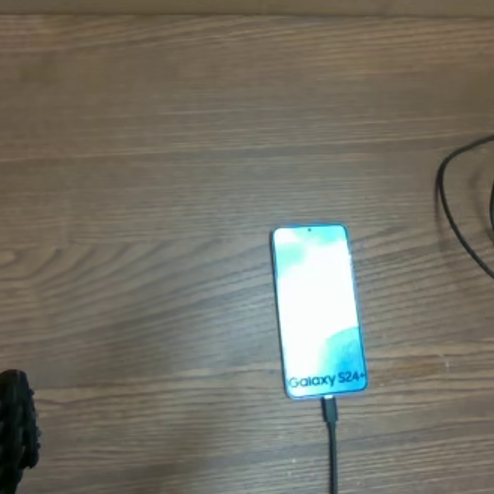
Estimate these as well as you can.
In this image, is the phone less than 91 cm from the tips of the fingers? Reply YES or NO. YES
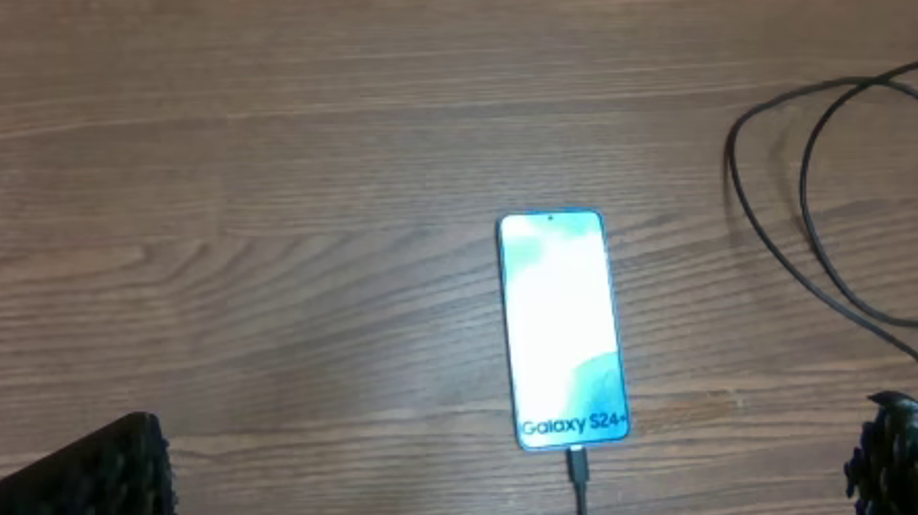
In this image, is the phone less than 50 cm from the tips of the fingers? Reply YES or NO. YES
